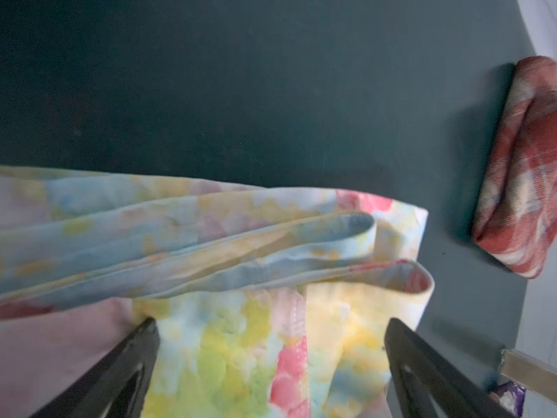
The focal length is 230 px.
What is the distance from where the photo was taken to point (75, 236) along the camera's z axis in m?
0.079

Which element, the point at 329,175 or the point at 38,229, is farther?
the point at 329,175

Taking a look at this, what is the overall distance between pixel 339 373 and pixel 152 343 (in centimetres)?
11.1

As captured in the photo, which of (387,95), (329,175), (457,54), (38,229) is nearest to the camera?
(38,229)

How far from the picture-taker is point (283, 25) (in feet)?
0.386

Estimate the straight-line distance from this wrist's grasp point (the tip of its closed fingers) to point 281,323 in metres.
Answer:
0.024

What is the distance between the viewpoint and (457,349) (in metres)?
0.289

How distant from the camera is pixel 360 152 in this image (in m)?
0.158

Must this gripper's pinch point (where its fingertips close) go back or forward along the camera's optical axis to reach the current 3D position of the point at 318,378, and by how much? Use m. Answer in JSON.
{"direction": "forward", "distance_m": 0.041}

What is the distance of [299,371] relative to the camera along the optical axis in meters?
0.127

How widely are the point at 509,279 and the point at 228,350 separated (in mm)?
477

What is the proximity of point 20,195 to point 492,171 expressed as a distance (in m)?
0.387

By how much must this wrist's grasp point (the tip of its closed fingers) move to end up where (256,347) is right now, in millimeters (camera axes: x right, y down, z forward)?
(-7, 13, 17)

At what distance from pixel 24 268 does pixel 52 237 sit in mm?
12

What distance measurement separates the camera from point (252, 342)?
4.36 inches

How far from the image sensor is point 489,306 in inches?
13.36

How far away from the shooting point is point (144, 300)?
0.086m

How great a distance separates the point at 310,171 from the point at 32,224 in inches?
4.72

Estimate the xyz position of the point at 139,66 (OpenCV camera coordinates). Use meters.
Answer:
(-0.054, -0.051, 0.087)

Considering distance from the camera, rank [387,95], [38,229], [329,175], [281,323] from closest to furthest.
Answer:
[38,229] < [281,323] < [329,175] < [387,95]

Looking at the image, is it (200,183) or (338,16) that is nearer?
(200,183)

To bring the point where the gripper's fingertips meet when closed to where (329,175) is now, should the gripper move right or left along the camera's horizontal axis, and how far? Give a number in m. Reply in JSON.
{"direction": "right", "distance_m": 0.035}

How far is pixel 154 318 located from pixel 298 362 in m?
0.077

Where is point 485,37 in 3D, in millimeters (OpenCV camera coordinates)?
(214, -167, 244)

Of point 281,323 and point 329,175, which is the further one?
point 329,175

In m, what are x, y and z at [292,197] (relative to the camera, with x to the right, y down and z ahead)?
(0.007, -0.006, 0.124)

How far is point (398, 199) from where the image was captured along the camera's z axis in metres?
0.188
